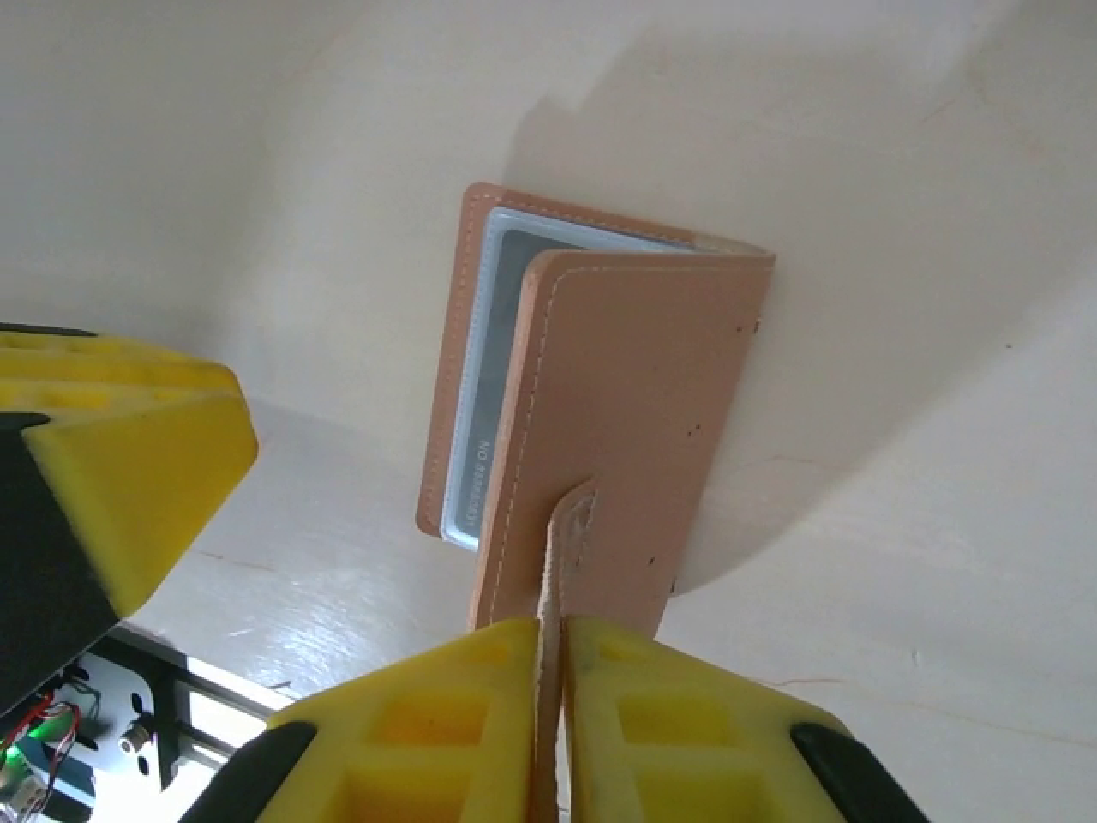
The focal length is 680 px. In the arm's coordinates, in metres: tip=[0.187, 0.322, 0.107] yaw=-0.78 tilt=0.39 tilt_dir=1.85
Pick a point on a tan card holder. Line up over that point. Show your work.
Tan card holder: pixel (629, 347)
Spot straight below the gripper: (634, 514)
Gap right in the image ≈ 0.001 m
Gap up in the image ≈ 0.037 m
Image right, in the arm's axes = (cos(yaw), sin(yaw)) = (cos(-0.78), sin(-0.78)) = (0.711, -0.703)
Image up, in the arm's axes = (-sin(yaw), cos(yaw)) = (0.703, 0.711)
Move = gap right × image right + gap up × image up = 0.001 × (0.711, -0.703) + 0.037 × (0.703, 0.711) = (0.027, 0.026) m
New position = tip + move = (0.187, 0.322) + (0.027, 0.026) = (0.214, 0.348) m
Distance to move = √(0.027² + 0.026²) = 0.037 m
Lined up to begin with (within 0.02 m)? 0.037 ≥ 0.02, so no
